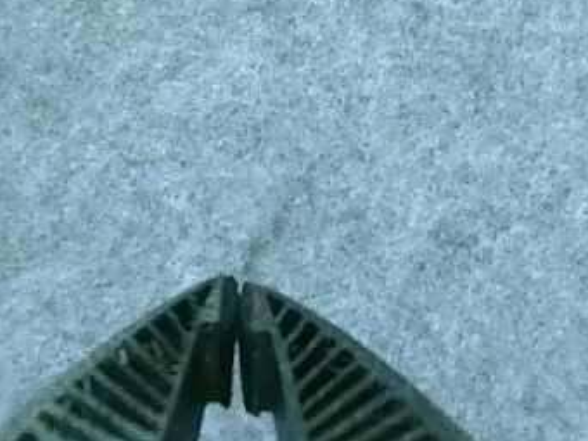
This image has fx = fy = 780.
Q: Give me the range from the camera to point (505, 83).
[A] 18.0 centimetres
[B] 34.9 centimetres
A: A
Q: I'm trying to tell which is farther from the camera, point (445, 422) or point (471, 383).
[A] point (445, 422)
[B] point (471, 383)
A: B
Q: If you stretched a string from point (289, 134) straight to point (182, 236), how long would it be?
[A] 3.3 centimetres
[B] 1.7 centimetres
A: A
Q: What is the distance between point (21, 383) and point (445, 422), measured point to point?
[A] 3.5 centimetres
[B] 8.9 centimetres
[C] 5.6 centimetres
[D] 2.2 centimetres
A: B
Q: Give me the range from the camera to point (57, 310).
[A] 33.8 centimetres
[B] 3.3 centimetres
[C] 7.2 centimetres
[D] 15.6 centimetres
A: D
Q: Give me the depth of point (182, 236).
[A] 16.3 centimetres
[B] 8.2 centimetres
A: A
